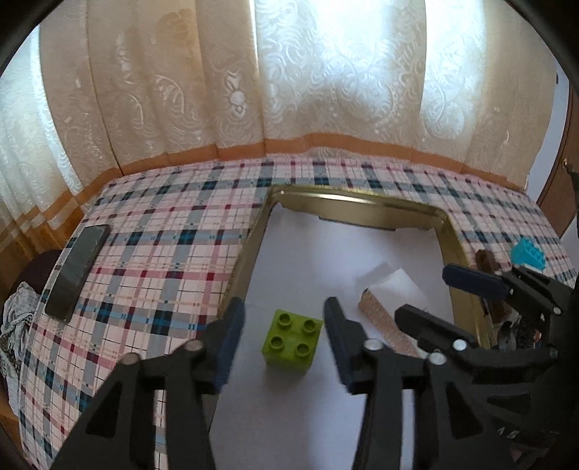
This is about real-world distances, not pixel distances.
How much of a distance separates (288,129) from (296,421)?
0.377 m

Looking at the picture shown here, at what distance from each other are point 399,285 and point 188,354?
159mm

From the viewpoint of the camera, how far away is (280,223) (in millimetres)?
230

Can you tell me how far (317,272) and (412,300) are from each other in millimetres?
90

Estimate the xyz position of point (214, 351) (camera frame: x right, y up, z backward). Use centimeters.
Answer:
(-2.6, -4.0, -7.4)

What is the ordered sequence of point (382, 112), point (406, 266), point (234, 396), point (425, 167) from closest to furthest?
1. point (234, 396)
2. point (406, 266)
3. point (382, 112)
4. point (425, 167)

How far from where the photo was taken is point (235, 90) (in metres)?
0.267

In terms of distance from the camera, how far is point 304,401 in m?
0.129

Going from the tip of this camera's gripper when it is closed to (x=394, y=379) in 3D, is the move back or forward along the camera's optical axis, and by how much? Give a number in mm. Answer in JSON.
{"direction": "back", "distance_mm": 74}

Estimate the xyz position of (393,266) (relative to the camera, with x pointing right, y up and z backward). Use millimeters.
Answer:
(112, -20, -204)

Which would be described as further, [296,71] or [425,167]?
[425,167]

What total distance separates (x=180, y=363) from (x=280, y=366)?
10.0 centimetres

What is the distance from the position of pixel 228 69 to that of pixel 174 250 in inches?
10.39

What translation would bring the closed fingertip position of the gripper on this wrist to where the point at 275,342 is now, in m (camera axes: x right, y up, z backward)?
(-0.004, -0.022, 0.007)

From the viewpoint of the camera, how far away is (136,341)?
159mm

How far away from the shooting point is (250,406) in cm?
12.6

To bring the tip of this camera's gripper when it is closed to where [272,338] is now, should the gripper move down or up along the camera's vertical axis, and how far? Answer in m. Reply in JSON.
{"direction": "down", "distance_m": 0.019}

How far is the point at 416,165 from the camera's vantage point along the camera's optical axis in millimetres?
357

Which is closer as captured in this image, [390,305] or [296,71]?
[390,305]

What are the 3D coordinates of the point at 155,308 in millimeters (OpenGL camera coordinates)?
(-124, -59, -184)

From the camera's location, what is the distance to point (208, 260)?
222mm

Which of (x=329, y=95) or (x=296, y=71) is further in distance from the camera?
(x=329, y=95)

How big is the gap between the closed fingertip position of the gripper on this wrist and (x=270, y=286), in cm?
6.0

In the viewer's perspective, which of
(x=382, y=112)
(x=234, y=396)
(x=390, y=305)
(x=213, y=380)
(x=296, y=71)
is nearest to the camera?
(x=213, y=380)

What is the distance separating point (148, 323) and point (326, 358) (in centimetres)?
16.1

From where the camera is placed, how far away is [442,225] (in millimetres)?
197

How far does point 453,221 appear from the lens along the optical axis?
0.842 ft
